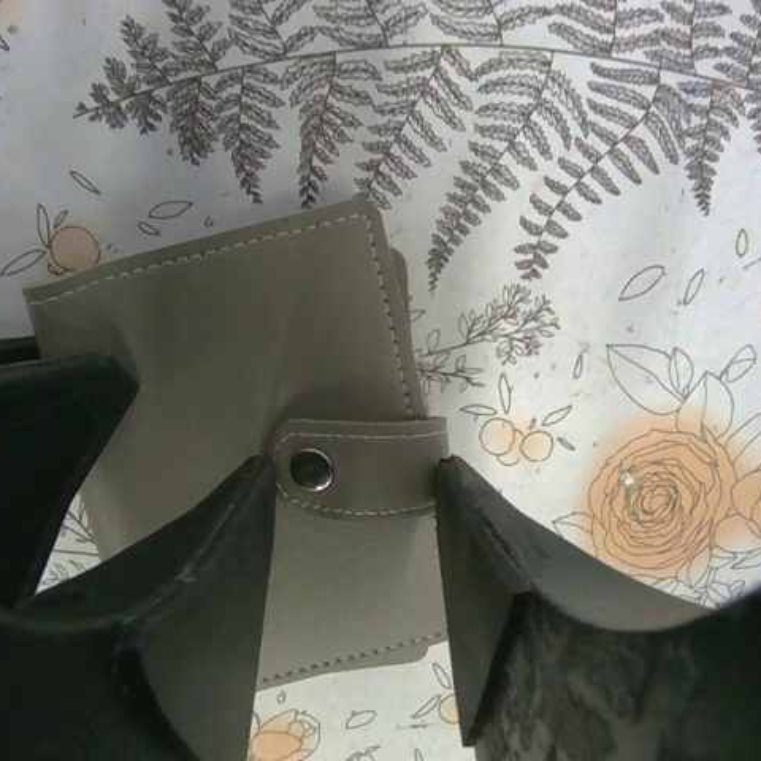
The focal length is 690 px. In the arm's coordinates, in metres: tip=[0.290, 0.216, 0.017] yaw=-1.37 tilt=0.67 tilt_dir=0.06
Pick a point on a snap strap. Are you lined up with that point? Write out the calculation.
Snap strap: pixel (354, 466)
Where the gripper would land, going straight down: (353, 468)
Error right in the picture ~ 0.001 m
Error up in the picture ~ 0.001 m
Picture right, in the arm's axes = (cos(yaw), sin(yaw)) = (cos(-1.37), sin(-1.37)) = (0.199, -0.980)
Picture up, in the arm's axes = (-sin(yaw), cos(yaw)) = (0.980, 0.199)
Move = error right * picture right + error up * picture up = 0.001 * (0.199, -0.980) + 0.001 * (0.980, 0.199) = (0.001, -0.001) m
Goal = tip + move = (0.290, 0.216) + (0.001, -0.001) = (0.291, 0.215) m
Length of the move = sqrt(0.001**2 + (-0.001)**2) = 0.001 m
Lined up (within 0.02 m)? 0.001 < 0.02, so yes
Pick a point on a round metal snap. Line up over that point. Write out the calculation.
Round metal snap: pixel (311, 466)
Where the gripper would land, going straight down: (353, 468)
Error right in the picture ~ -0.009 m
Error up in the picture ~ 0.001 m
Picture right, in the arm's axes = (cos(yaw), sin(yaw)) = (cos(-1.37), sin(-1.37)) = (0.199, -0.980)
Picture up, in the arm's axes = (-sin(yaw), cos(yaw)) = (0.980, 0.199)
Move = error right * picture right + error up * picture up = -0.009 * (0.199, -0.980) + 0.001 * (0.980, 0.199) = (-0.001, 0.009) m
Goal = tip + move = (0.290, 0.216) + (-0.001, 0.009) = (0.289, 0.225) m
Length of the move = sqrt((-0.001)**2 + 0.009**2) = 0.009 m
Lined up already (within 0.02 m)? 0.009 < 0.02, so yes
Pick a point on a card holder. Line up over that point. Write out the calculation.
Card holder: pixel (251, 317)
Where the gripper would land, going straight down: (353, 468)
Error right in the picture ~ -0.021 m
Error up in the picture ~ 0.034 m
Picture right, in the arm's axes = (cos(yaw), sin(yaw)) = (cos(-1.37), sin(-1.37)) = (0.199, -0.980)
Picture up, in the arm's axes = (-sin(yaw), cos(yaw)) = (0.980, 0.199)
Move = error right * picture right + error up * picture up = -0.021 * (0.199, -0.980) + 0.034 * (0.980, 0.199) = (0.029, 0.027) m
Goal = tip + move = (0.290, 0.216) + (0.029, 0.027) = (0.319, 0.243) m
Length of the move = sqrt(0.029**2 + 0.027**2) = 0.040 m
Lined up already (within 0.02 m)? 0.040 >= 0.02, so no
